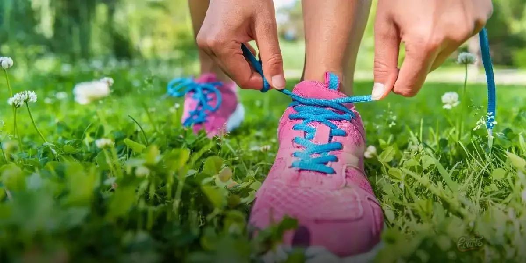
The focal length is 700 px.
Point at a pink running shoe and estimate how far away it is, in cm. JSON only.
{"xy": [321, 174], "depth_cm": 57.0}
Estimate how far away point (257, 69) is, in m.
0.64
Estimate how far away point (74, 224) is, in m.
0.44
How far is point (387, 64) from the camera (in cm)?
57.0
